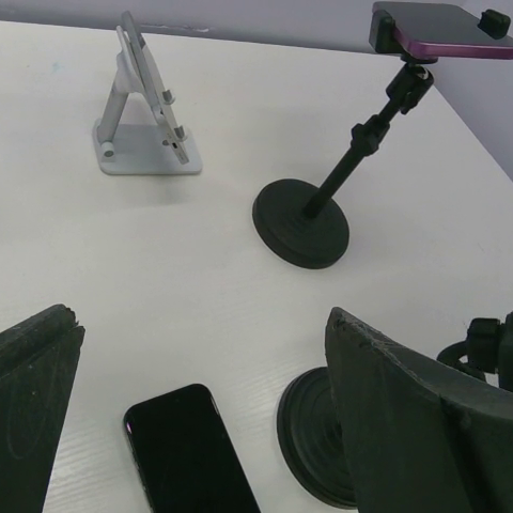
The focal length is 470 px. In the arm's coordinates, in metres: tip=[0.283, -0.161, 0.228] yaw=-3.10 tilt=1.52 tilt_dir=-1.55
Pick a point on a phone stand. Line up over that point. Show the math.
Phone stand: pixel (137, 149)
Going straight down, the gripper lands at: (104, 461)
Error right in the image ~ -0.013 m, ignoring height (the point only appears right of the landing spot because of the viewpoint)
Error up in the image ~ 0.301 m
Image right, in the arm's axes = (cos(yaw), sin(yaw)) = (cos(-3.10), sin(-3.10)) = (-0.999, -0.042)
Image up, in the arm's axes = (-sin(yaw), cos(yaw)) = (0.042, -0.999)
Move = error right * image right + error up * image up = -0.013 * (-0.999, -0.042) + 0.301 * (0.042, -0.999) = (0.026, -0.300) m
Target = tip + move = (0.283, -0.161) + (0.026, -0.300) = (0.309, -0.461) m
Distance to move = sqrt(0.026**2 + (-0.300)**2) = 0.301 m
Lined up before the move (within 0.02 m)? 0.301 >= 0.02, so no
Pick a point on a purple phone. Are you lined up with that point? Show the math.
Purple phone: pixel (436, 29)
Going straight down, the gripper lands at: (104, 461)
Error right in the image ~ 0.154 m
Error up in the image ~ 0.237 m
Image right, in the arm's axes = (cos(yaw), sin(yaw)) = (cos(-3.10), sin(-3.10)) = (-0.999, -0.042)
Image up, in the arm's axes = (-sin(yaw), cos(yaw)) = (0.042, -0.999)
Move = error right * image right + error up * image up = 0.154 * (-0.999, -0.042) + 0.237 * (0.042, -0.999) = (-0.144, -0.243) m
Target = tip + move = (0.283, -0.161) + (-0.144, -0.243) = (0.139, -0.404) m
Distance to move = sqrt((-0.144)**2 + (-0.243)**2) = 0.282 m
Lined up (within 0.02 m)? 0.282 >= 0.02, so no
